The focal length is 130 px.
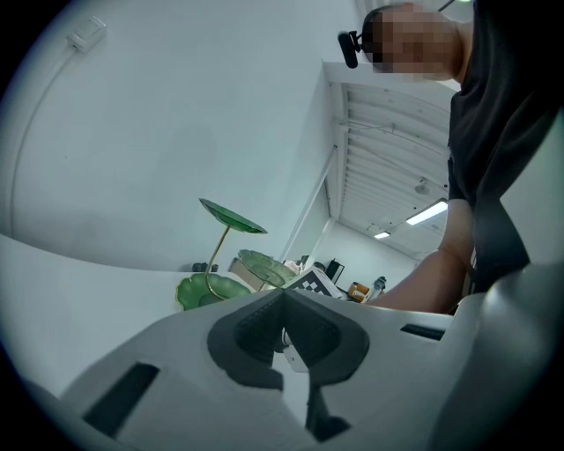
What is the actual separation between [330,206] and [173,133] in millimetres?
4113

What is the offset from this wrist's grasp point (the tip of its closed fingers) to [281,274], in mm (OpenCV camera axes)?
(-7, 109, 290)

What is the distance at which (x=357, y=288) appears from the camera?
166.34 inches

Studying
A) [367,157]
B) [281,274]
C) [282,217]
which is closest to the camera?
[281,274]

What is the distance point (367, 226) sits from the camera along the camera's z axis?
4248 mm

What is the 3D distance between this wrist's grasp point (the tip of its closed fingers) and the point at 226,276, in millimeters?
524

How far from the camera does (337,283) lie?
466.4 cm

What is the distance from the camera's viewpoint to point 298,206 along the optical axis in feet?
4.883

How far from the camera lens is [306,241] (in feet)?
10.815

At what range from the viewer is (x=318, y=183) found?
169.0 cm

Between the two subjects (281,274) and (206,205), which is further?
(281,274)

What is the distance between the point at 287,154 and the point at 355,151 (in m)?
1.582

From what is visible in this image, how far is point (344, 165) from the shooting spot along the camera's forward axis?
2.089m

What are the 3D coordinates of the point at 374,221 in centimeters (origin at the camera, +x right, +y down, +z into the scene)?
(303.5, -3.4, 381.3)

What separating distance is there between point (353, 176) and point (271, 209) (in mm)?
2264

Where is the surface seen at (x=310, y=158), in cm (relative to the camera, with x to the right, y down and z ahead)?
(29.2, -64.4, 123.7)

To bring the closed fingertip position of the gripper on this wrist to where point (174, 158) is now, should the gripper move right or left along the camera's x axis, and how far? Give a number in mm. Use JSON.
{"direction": "left", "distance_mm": 376}

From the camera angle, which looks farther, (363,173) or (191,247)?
(363,173)

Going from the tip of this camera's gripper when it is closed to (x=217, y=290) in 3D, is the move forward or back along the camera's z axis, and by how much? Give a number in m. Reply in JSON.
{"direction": "forward", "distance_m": 0.268}

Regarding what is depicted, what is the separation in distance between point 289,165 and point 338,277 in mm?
4988

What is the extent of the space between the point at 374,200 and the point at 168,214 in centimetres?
360.8

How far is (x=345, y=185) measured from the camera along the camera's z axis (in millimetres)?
2959

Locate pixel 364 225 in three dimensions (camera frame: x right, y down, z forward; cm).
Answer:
(298.9, 8.9, 435.4)

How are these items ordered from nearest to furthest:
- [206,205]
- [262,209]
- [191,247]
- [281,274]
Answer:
[206,205], [281,274], [191,247], [262,209]

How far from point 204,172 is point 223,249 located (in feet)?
1.524

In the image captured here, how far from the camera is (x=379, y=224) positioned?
3.809m

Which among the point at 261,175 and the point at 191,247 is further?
the point at 261,175
